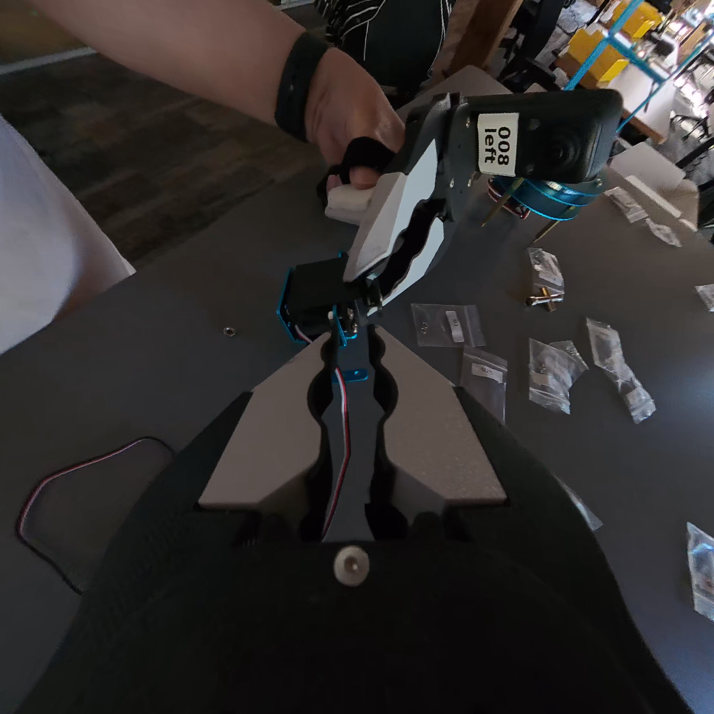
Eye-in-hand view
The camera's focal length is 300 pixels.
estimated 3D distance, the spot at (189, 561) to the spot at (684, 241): 71 centimetres
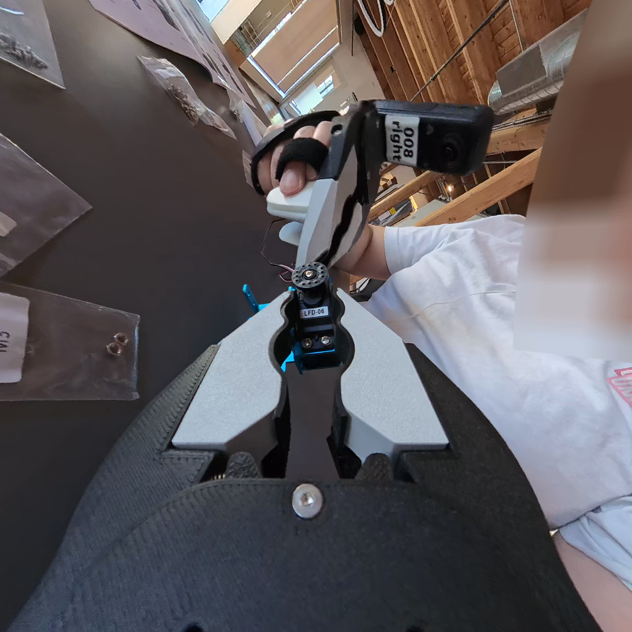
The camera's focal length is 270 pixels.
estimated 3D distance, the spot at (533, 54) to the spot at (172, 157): 329 centimetres
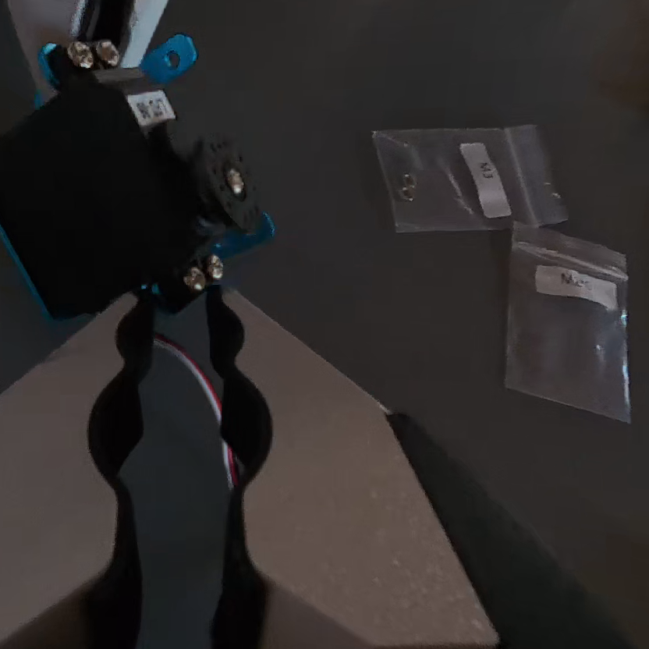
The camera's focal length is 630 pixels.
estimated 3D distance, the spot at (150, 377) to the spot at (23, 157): 7 centimetres
